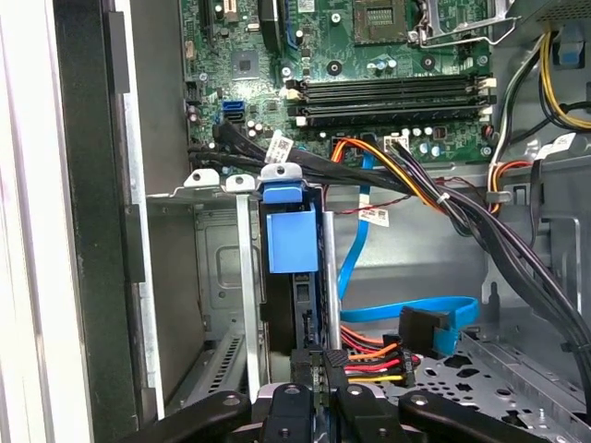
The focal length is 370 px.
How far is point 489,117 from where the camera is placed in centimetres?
29.4

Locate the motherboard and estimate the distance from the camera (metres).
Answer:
(387, 84), 0.288 metres

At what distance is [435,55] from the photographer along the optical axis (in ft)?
0.958

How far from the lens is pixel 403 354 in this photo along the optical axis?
0.175m

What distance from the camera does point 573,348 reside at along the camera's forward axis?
18.6 cm

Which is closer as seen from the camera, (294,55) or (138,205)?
(138,205)

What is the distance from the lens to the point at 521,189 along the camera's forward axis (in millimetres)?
256

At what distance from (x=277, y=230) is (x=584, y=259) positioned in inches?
7.13

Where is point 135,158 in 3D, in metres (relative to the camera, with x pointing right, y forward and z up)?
(-0.064, 0.147, 0.027)

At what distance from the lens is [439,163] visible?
0.299 metres

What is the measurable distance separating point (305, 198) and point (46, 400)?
326mm

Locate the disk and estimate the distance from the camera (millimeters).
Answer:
(297, 305), 164 millimeters

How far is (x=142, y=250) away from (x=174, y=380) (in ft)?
0.339

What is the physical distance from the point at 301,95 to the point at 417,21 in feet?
0.374

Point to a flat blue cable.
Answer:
(445, 304)

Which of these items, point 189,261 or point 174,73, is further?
point 189,261

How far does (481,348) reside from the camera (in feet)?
0.897

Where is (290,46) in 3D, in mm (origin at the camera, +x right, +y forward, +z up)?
(-2, 283, 139)

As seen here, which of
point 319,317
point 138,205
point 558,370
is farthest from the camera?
point 558,370

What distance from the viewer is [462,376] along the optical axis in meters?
0.248
